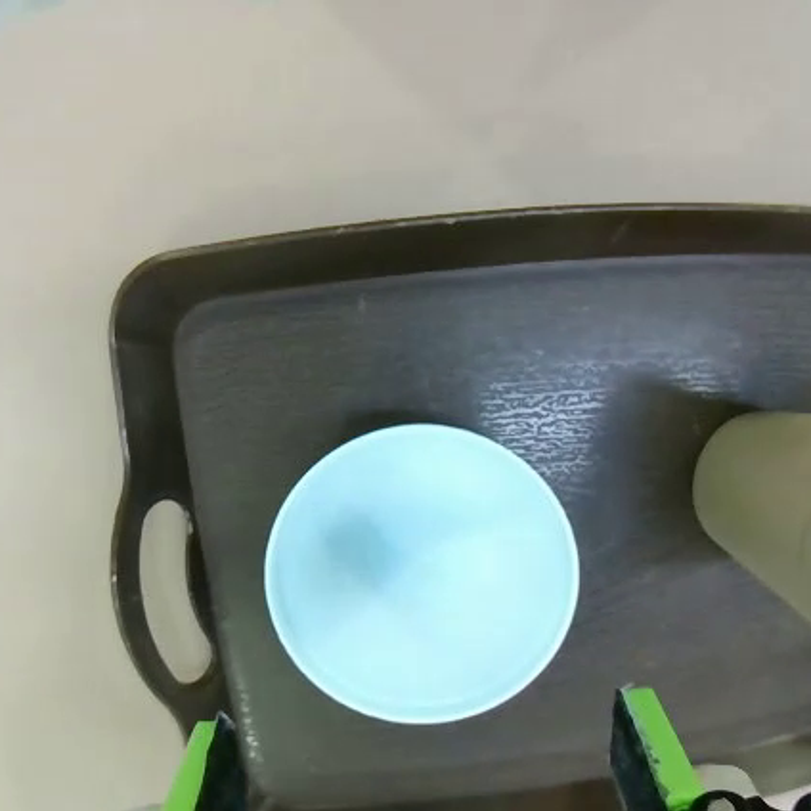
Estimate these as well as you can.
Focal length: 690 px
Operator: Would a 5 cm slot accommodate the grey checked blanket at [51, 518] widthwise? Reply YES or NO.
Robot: Not visible
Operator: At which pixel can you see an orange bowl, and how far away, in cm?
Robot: Not in the image
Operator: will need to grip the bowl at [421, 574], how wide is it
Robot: Approx. 11.4 cm
